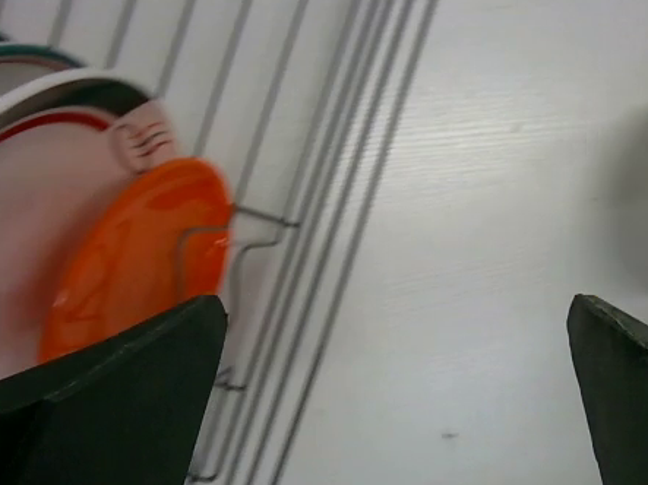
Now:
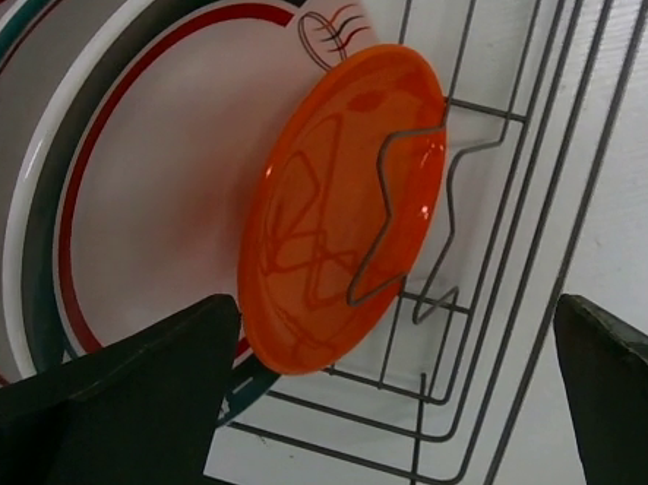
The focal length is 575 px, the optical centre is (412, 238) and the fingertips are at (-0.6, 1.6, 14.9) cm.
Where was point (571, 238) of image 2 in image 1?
[325, 329]
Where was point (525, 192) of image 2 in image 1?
[295, 285]
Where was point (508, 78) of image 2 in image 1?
[283, 193]
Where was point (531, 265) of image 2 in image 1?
[297, 349]
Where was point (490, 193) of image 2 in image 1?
[265, 286]
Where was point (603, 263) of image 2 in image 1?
[353, 348]
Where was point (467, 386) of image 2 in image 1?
[236, 461]
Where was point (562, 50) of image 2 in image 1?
[327, 176]
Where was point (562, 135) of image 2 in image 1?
[324, 241]
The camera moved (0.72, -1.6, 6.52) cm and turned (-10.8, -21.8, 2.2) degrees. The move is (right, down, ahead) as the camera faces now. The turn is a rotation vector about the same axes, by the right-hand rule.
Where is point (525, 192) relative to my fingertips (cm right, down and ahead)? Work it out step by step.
Match in image 1: (295, 285)
Lens distortion: small
Without the rotation = (295, 285) rotated by (10.8, 21.8, -2.2) degrees = (517, 175)
Disparity in y = 175 − 192 = -17 px
Pixels from centre = 175 − 238 = -63 px
Depth = (focal length × move down − pixels from centre × move ahead) ÷ disparity = (575 × (-1.6) − (-63) × 6.52) ÷ (-17) = (-920 − (-410.76)) ÷ (-17) = -509.24 ÷ (-17) = 30.0 cm
Right of the camera = (x − centre x) × depth ÷ focal length = (525 − 412) × 30.0 ÷ 575 = 5.9 cm
Down from the camera = (y − centre y) × depth ÷ focal length = (192 − 238) × 30.0 ÷ 575 = -2.4 cm
Offset = (right, down, depth) − fingertips = (5.9, -2.4, 30.0) − (-0.6, 1.6, 14.9) = (6.5, -4.0, 15.1) cm
Between the fingers? no
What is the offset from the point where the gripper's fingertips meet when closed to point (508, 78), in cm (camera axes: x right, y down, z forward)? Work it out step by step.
Match in image 1: (283, 193)
Lens distortion: small
Without the rotation = (283, 193) rotated by (10.8, 21.8, -2.2) degrees = (501, 82)
Disparity in x = 501 − 508 = -7 px, too small to triangulate
Depth by eye ≈ 29.0 cm
Right of the camera = (x − centre x) × depth ÷ focal length = (508 − 412) × 29.0 ÷ 575 = 4.8 cm
Down from the camera = (y − centre y) × depth ÷ focal length = (78 − 238) × 29.0 ÷ 575 = -8.1 cm
Offset = (right, down, depth) − fingertips = (4.8, -8.1, 29.0) − (-0.6, 1.6, 14.9) = (5.4, -9.7, 14.1) cm
Between the fingers? no
